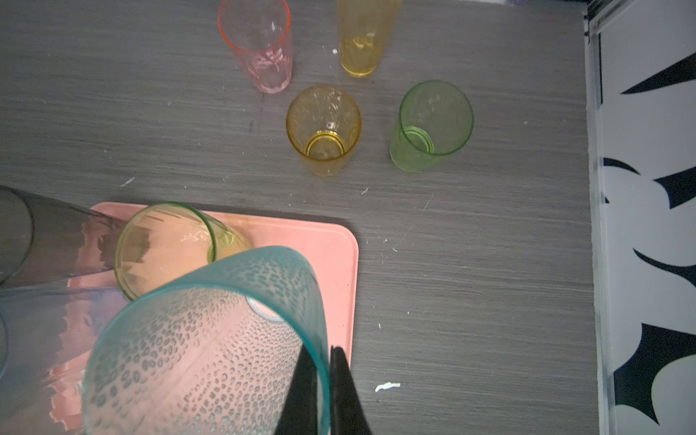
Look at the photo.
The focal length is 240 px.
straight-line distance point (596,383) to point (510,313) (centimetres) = 13.6
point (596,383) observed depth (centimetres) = 32.3
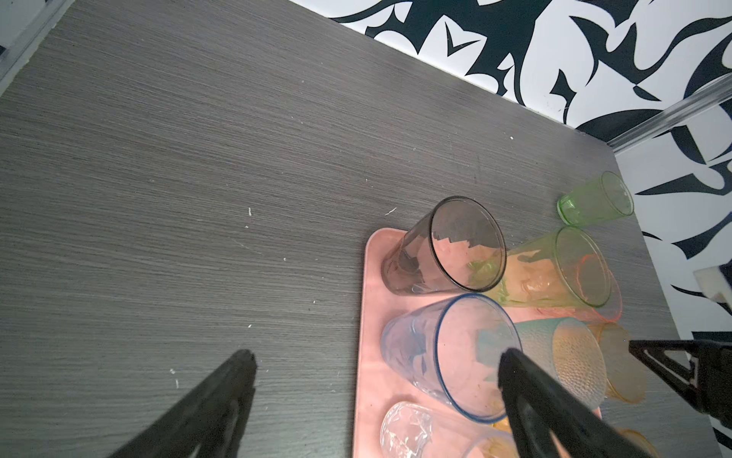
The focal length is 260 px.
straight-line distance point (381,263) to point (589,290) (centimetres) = 24.0
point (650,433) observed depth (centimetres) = 41.8
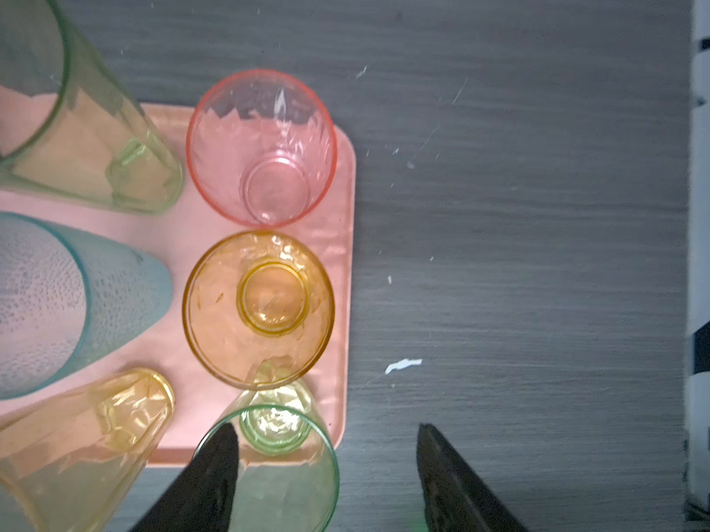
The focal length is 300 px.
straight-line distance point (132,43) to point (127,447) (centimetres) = 29.2
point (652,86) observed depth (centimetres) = 31.6
